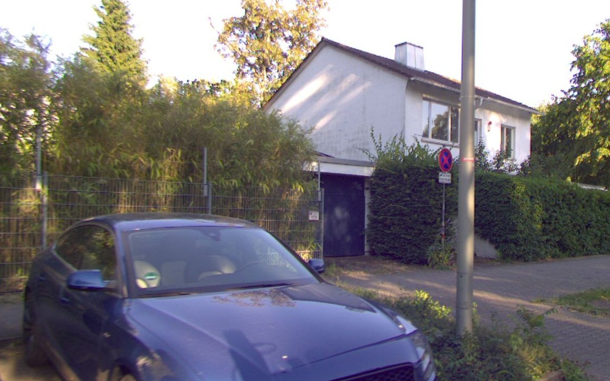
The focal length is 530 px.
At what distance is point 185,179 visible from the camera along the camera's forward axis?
9836mm

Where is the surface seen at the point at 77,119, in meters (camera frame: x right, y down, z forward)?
(-3.62, -1.09, 9.09)

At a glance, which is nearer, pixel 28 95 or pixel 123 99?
pixel 28 95

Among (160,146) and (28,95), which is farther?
(160,146)

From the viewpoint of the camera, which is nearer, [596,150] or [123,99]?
[123,99]

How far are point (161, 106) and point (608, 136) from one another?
81.3 feet

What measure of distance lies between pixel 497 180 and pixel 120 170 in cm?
1037

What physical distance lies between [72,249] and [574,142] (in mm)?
33408

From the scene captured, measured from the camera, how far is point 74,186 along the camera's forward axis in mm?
8317

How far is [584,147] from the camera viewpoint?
29.4 metres

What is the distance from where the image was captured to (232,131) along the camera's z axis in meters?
10.4

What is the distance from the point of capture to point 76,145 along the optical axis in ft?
28.3

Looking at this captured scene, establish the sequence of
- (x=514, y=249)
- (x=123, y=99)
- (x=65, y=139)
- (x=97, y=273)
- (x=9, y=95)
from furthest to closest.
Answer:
(x=514, y=249) → (x=123, y=99) → (x=65, y=139) → (x=9, y=95) → (x=97, y=273)

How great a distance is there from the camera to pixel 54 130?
30.0 feet

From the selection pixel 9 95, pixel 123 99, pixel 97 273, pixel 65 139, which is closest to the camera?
pixel 97 273

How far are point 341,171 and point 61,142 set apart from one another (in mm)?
7623

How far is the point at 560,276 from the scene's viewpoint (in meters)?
11.2

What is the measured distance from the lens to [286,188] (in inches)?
427

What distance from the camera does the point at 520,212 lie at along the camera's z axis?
14351 mm

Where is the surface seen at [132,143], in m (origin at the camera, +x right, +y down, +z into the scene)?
(-2.72, -0.71, 8.90)

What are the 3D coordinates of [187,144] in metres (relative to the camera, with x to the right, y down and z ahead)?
(-2.02, -0.76, 9.62)

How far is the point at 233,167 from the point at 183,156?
0.90 metres

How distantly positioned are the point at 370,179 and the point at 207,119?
6341mm
